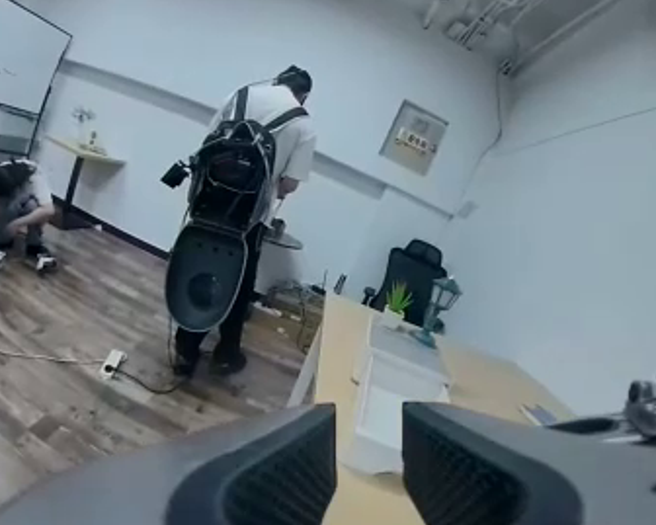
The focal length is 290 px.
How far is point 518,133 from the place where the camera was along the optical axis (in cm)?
194.2

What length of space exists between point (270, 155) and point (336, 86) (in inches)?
60.97

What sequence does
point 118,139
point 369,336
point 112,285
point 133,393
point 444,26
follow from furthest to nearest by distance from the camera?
point 118,139
point 444,26
point 112,285
point 133,393
point 369,336

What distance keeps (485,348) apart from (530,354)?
1.200 feet

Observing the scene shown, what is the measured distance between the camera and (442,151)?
7.783 feet

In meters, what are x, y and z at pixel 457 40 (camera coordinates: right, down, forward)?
(1.150, -2.075, 2.156)

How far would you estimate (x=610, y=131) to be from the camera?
3.403ft

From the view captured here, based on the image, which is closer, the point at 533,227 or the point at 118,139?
the point at 533,227

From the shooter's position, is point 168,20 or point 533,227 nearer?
point 533,227

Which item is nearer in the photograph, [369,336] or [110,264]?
[369,336]

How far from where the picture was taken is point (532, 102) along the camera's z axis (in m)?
1.850

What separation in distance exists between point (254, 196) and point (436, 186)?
1770 mm

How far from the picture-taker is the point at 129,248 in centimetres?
256.5

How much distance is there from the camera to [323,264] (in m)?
2.596

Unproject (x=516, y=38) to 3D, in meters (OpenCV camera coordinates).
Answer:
(1.556, -1.936, 1.822)

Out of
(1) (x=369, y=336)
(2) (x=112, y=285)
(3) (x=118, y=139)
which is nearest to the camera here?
(1) (x=369, y=336)

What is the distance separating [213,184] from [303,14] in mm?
2123

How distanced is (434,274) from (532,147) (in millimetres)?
1242

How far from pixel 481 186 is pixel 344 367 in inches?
90.41

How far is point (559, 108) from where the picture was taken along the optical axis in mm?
1491

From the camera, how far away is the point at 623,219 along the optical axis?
2.926 feet

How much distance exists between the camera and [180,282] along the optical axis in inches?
49.06

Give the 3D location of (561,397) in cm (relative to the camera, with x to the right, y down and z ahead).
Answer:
(95.0, 57.6, 94.2)
